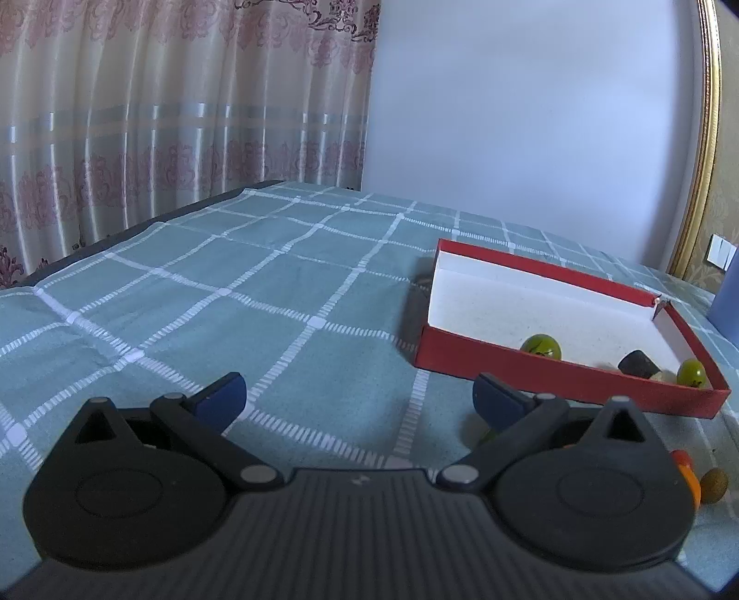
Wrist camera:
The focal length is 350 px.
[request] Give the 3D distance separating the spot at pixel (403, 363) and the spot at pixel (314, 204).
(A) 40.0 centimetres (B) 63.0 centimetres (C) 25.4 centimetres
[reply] A
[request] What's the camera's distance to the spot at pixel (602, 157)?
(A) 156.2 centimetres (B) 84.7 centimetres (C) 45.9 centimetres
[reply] B
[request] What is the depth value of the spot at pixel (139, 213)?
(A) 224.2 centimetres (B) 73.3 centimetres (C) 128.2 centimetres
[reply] B
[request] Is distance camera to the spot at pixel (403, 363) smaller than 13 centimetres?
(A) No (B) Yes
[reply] A
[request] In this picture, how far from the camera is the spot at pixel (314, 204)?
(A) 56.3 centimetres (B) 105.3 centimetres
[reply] A
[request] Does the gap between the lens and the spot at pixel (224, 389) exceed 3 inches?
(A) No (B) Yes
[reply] B
